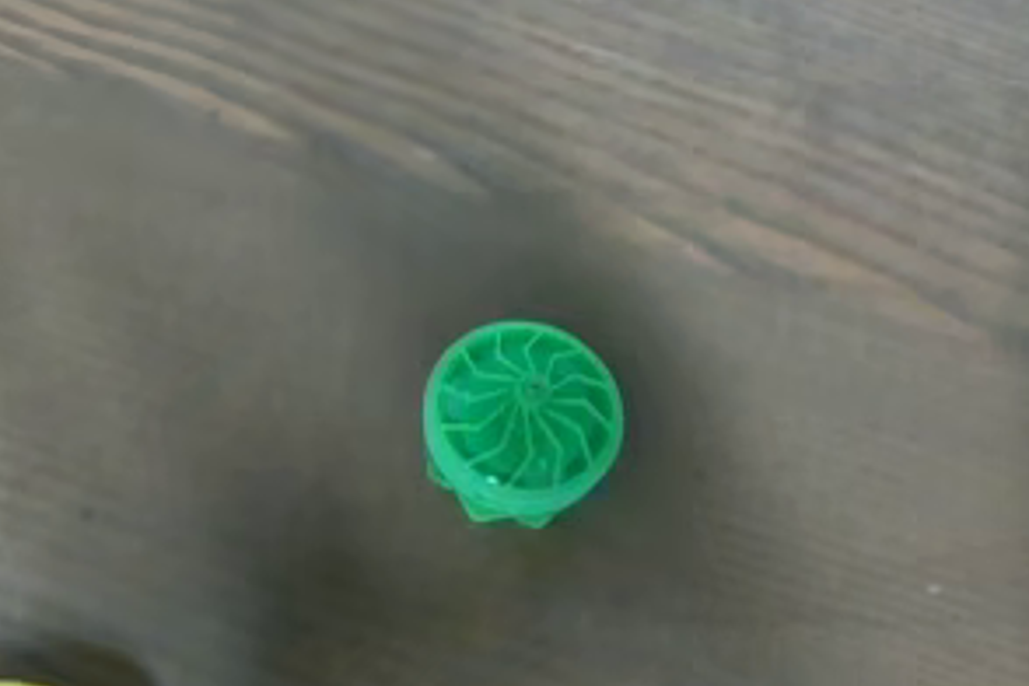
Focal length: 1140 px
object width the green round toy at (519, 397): 5.0 centimetres.
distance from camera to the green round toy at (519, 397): 29.3 centimetres.
